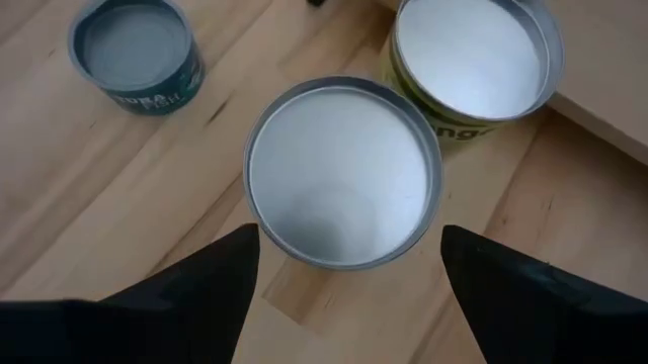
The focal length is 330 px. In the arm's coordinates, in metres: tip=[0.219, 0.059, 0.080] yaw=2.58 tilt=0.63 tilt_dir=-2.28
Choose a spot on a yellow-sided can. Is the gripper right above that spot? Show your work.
Yellow-sided can: at (473, 54)
Going straight down, the gripper lands at: (328, 257)
Offset right in the image: about 0.065 m
Offset up in the image: about 0.094 m
Image right, in the arm's axes = (cos(yaw), sin(yaw)) = (cos(2.58), sin(2.58)) = (-0.846, 0.533)
Image up, in the arm's axes = (-sin(yaw), cos(yaw)) = (-0.533, -0.846)
Move = offset right * image right + offset up * image up = 0.065 * (-0.846, 0.533) + 0.094 * (-0.533, -0.846) = (-0.105, -0.045) m
Target = tip + move = (0.219, 0.059) + (-0.105, -0.045) = (0.114, 0.014) m
Distance to move = sqrt((-0.105)^2 + (-0.045)^2) = 0.114 m
Lined up (within 0.02 m)? 0.114 >= 0.02, so no
